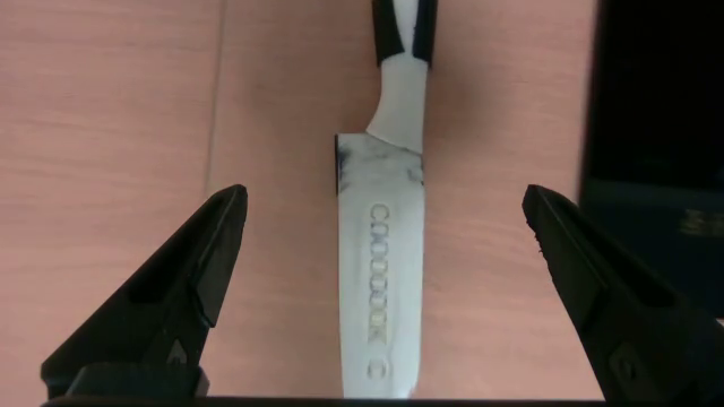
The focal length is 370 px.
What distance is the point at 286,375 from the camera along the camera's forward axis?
20.9cm

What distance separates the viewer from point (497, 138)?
0.210 m

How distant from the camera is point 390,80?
19.4 cm

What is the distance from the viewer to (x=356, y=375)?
0.198 metres

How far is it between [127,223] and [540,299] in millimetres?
242

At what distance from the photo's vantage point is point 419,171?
0.656 feet

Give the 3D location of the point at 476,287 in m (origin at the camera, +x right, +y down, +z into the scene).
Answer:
(0.066, 0.049, 0.210)

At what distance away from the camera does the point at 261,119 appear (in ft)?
0.696

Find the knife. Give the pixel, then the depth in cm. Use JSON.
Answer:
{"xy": [382, 295], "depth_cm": 19.6}

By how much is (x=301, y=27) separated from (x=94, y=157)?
142 millimetres

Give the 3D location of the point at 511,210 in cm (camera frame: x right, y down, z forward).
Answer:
(8.6, 0.5, 21.0)

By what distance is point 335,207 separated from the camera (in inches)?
8.27

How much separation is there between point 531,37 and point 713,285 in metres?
0.177

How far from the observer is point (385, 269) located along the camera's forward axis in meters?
0.196

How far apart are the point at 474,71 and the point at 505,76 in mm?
18
